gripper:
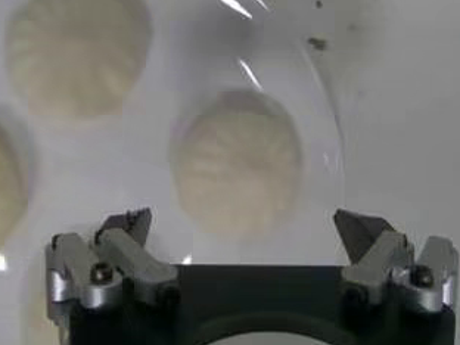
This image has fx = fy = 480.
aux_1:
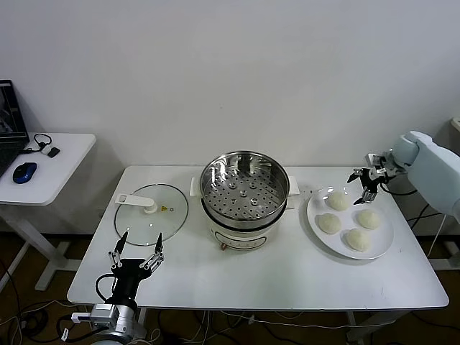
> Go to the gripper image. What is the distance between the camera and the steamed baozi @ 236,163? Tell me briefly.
Roughly 32.1 cm.
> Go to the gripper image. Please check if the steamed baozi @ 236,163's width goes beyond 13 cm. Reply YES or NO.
NO
